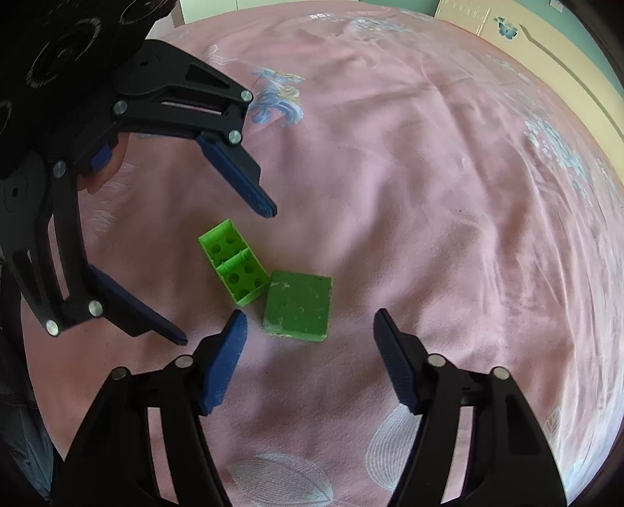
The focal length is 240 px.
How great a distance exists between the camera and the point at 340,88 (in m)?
0.207

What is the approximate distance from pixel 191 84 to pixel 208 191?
0.268 ft

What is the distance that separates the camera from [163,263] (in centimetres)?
13.6

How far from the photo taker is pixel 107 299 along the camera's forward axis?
0.241 ft

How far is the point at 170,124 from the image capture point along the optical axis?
0.272 feet

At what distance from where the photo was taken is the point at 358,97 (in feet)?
0.660

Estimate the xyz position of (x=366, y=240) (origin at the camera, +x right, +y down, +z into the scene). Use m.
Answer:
(0.035, -0.010, 0.144)

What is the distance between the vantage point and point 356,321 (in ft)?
0.416

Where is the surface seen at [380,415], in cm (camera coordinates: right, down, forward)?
(3.7, 8.4, 10.2)

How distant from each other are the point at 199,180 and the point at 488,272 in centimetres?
22.1

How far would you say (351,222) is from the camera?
149 mm

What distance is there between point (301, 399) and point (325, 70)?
0.322 metres

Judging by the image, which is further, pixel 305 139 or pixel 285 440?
pixel 305 139

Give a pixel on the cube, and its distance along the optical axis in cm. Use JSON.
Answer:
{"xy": [297, 305], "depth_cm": 10.8}

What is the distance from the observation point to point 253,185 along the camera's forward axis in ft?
0.391

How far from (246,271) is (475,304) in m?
0.143

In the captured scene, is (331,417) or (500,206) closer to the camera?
(331,417)

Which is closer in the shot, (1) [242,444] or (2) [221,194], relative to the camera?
(1) [242,444]
